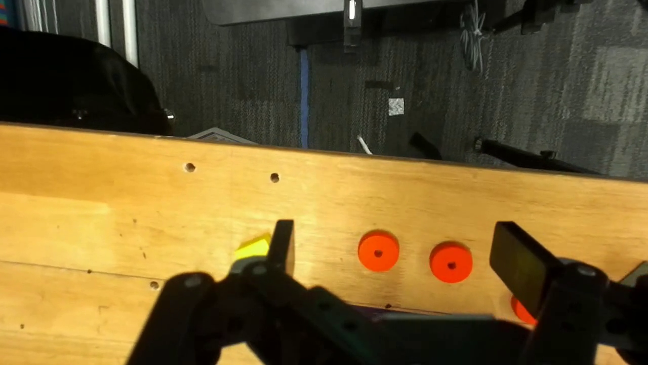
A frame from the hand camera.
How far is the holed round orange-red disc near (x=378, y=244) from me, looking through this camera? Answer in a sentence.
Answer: The holed round orange-red disc near (x=378, y=244) lies at roughly 33.0 cm from the camera.
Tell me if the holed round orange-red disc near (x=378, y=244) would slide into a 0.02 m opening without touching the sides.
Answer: No.
